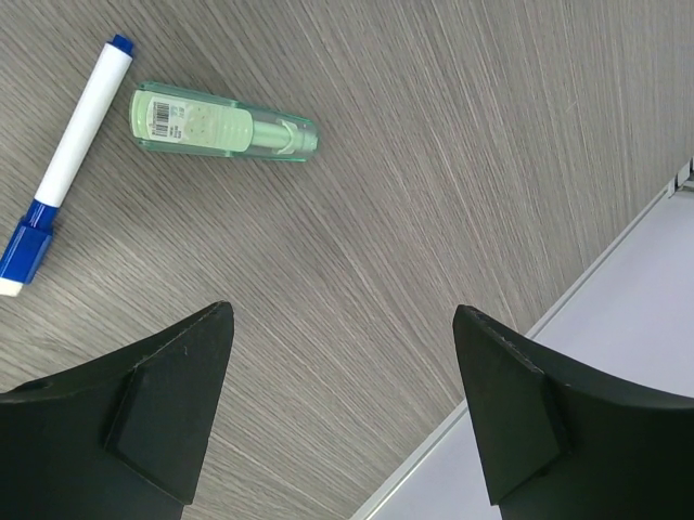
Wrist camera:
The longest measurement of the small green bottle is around 3.3 inches.
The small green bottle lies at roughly 6.8 inches from the camera.
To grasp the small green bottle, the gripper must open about 1.0 inches.
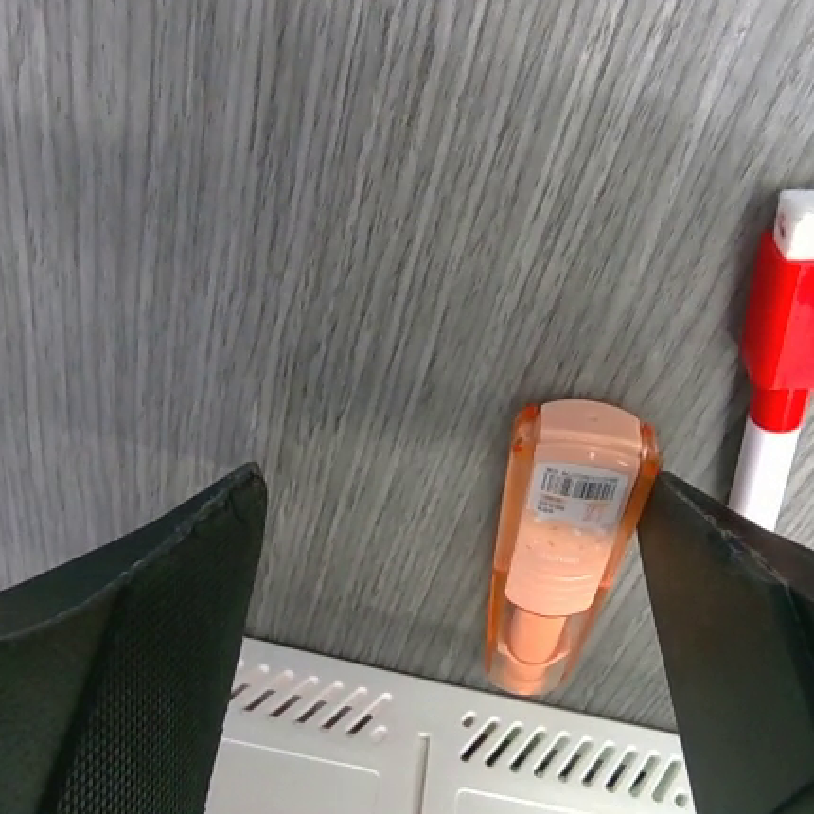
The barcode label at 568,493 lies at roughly 5.4 inches from the camera.
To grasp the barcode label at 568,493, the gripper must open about 0.7 inches.
